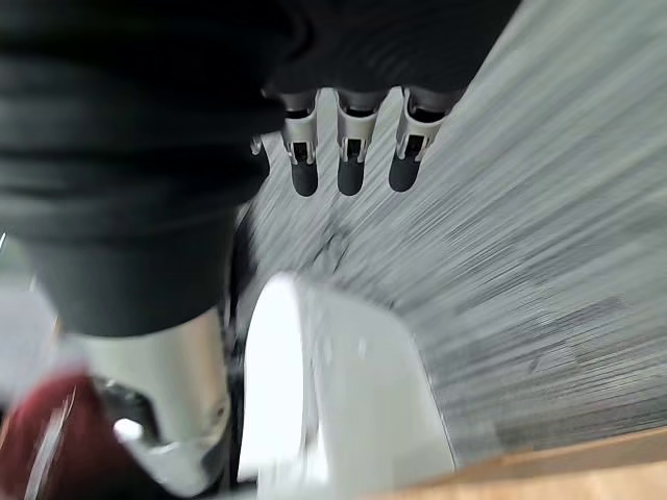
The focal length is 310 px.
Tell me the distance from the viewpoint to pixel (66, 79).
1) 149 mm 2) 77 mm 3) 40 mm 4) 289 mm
3) 40 mm
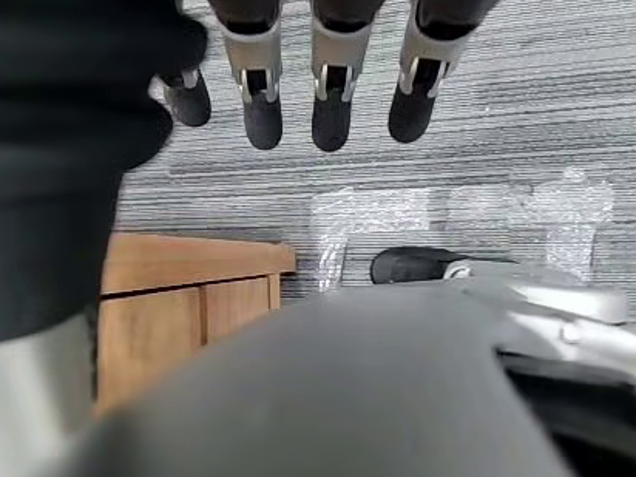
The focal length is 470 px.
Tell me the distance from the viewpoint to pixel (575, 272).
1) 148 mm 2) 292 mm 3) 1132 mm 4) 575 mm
4) 575 mm
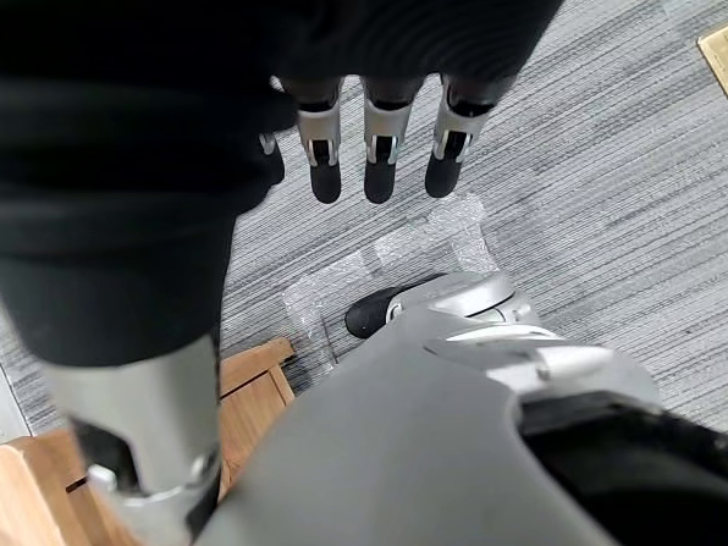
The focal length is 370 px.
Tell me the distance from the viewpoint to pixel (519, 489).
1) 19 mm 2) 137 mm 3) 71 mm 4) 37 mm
3) 71 mm
